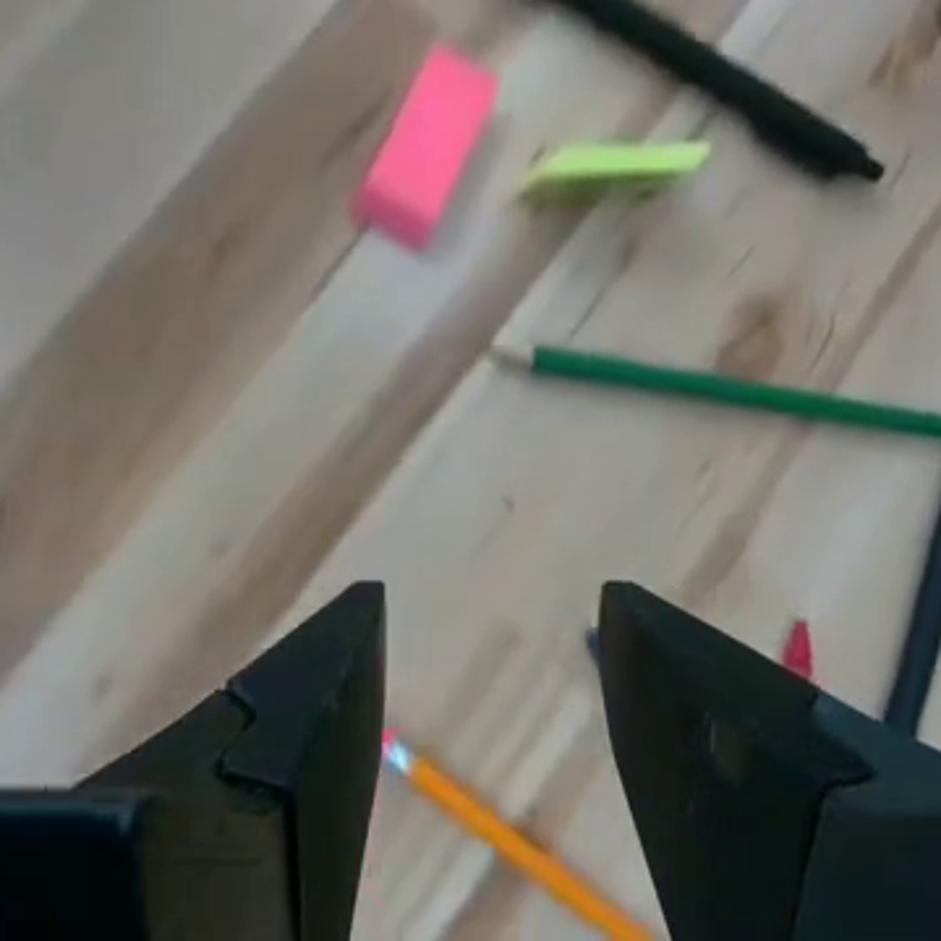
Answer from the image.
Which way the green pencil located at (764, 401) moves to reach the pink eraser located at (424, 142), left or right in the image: left.
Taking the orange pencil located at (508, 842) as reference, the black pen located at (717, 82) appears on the right side in the photo.
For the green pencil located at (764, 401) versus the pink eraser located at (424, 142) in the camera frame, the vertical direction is down.
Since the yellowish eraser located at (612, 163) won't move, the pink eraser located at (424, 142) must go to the right in the image to meet it.
